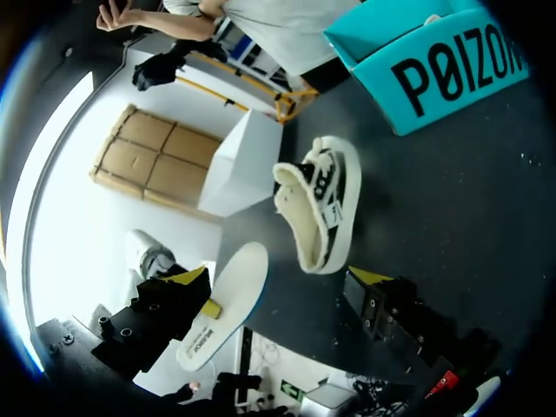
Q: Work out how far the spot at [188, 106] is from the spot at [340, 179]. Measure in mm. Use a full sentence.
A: The real-world distance between the spot at [188, 106] and the spot at [340, 179] is approximately 2036 mm.
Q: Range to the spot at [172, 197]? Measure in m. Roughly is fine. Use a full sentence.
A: The camera is separated from the spot at [172, 197] by 1.33 m.
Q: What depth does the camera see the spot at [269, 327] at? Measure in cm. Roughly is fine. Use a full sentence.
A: The range from the camera to the spot at [269, 327] is 36 cm.
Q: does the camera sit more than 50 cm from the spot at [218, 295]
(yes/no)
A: No.
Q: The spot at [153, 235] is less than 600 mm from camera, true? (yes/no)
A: No.
